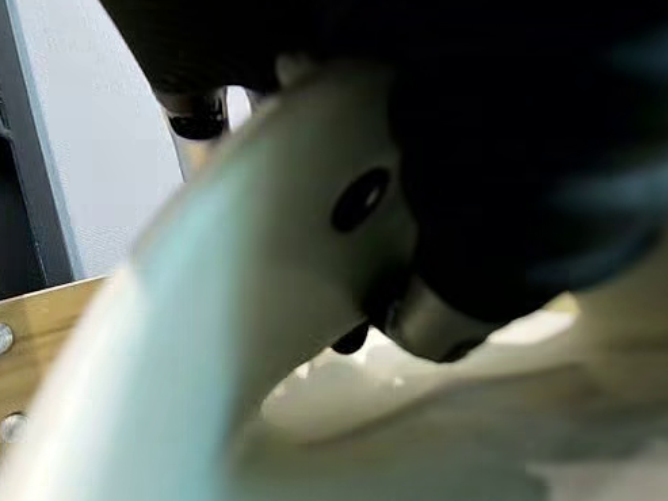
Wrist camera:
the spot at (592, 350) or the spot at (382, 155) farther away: The spot at (592, 350).
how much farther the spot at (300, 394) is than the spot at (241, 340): 38 mm.
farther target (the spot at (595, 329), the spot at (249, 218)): The spot at (595, 329).
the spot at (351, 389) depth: 109 mm.
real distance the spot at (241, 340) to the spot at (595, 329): 99 mm.
